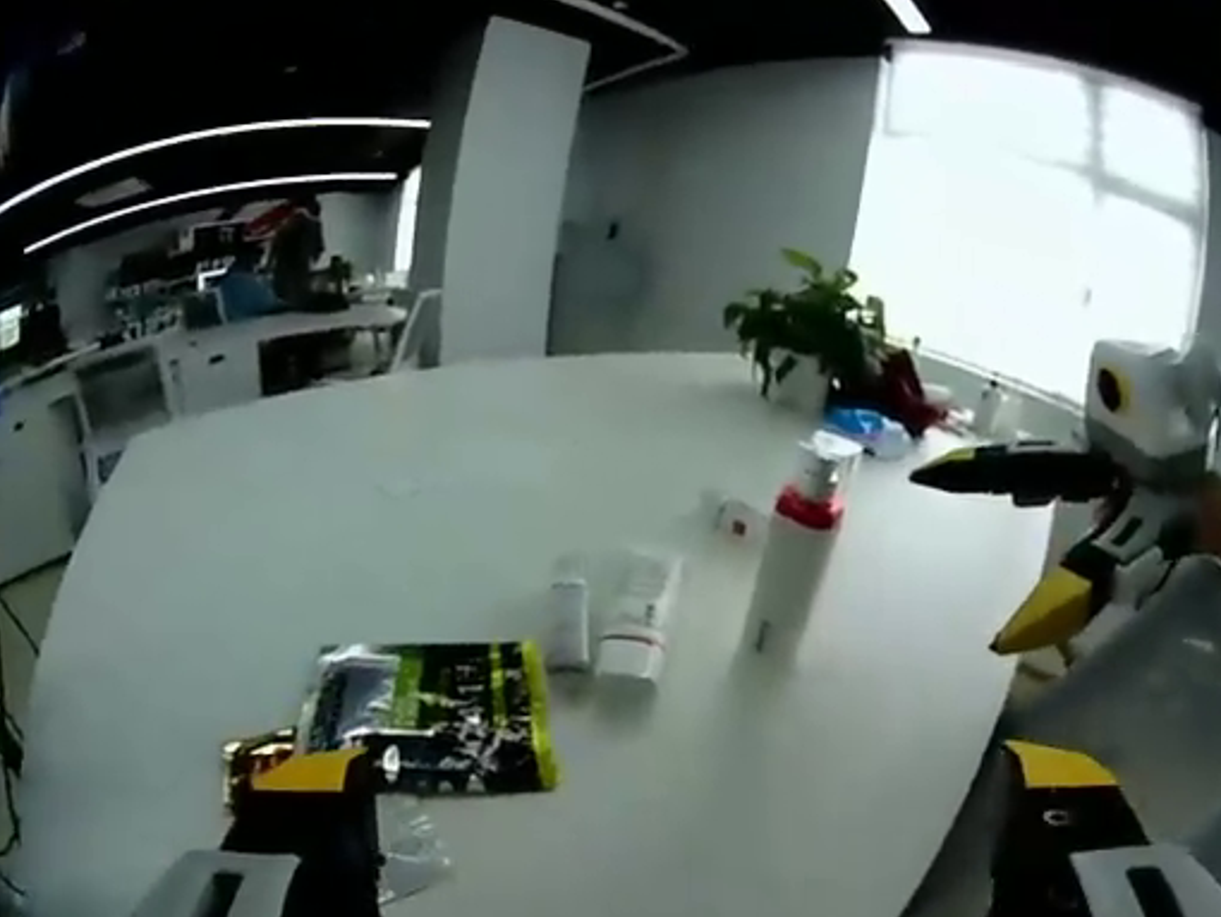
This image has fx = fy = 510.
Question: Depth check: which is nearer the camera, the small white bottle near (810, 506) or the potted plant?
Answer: small white bottle

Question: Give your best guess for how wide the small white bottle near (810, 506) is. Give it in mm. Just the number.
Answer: 39

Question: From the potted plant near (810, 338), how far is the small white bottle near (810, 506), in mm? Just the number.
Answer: 806

